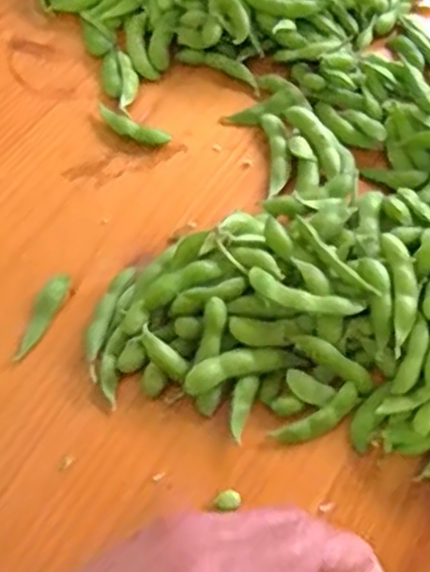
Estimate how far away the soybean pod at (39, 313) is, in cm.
37.3
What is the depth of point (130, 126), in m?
0.44
